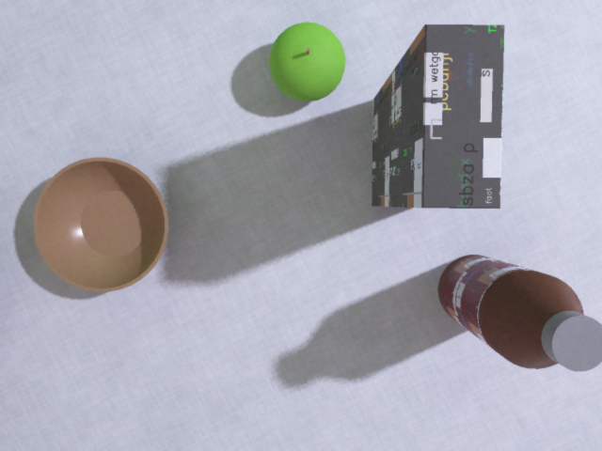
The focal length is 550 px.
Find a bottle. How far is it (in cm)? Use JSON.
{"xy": [521, 314], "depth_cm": 32.6}
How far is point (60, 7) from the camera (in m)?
0.466
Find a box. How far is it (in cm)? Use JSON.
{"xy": [441, 121], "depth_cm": 27.2}
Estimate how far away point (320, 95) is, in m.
0.433
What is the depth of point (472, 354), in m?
0.477
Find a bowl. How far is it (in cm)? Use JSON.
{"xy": [101, 225], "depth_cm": 46.9}
